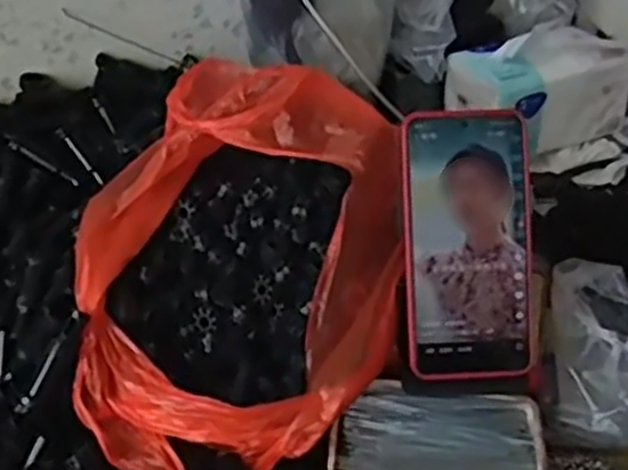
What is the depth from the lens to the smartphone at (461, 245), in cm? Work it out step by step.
Opposite edges: (463, 111), (473, 380)
Actual size across the view ≈ 16.7 cm
Size in the image = √((473 − 463)² + (380 − 111)²) = 269 px
Focal length ≈ 810 px
Depth = focal length × actual size / size in the image = 810 × 16.7 / 269 = 50.3 cm
